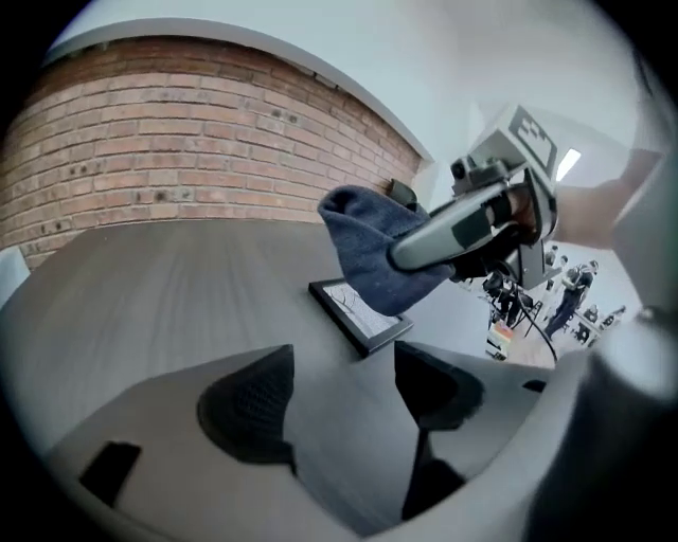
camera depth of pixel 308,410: 10.8 cm
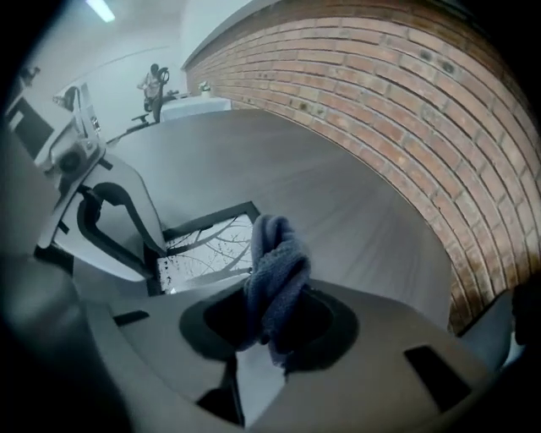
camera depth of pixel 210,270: 12.3 cm
